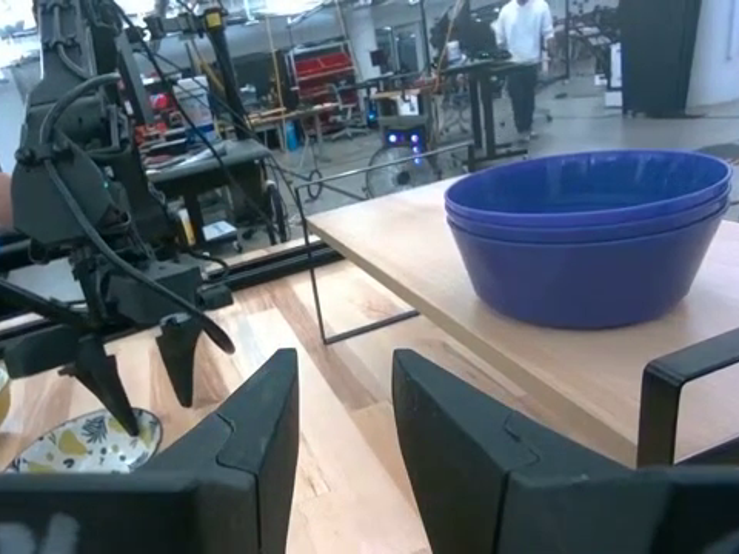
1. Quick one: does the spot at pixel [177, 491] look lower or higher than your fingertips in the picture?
The spot at pixel [177, 491] is lower in the picture.
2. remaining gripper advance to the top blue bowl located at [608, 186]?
Estimated 17.9 cm.
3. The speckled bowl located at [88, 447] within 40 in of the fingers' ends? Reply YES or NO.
YES.
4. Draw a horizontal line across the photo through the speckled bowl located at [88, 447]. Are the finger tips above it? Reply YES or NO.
YES.
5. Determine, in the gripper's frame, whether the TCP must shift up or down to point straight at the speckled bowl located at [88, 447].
Go down.
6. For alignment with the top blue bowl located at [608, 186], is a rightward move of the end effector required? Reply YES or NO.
YES.
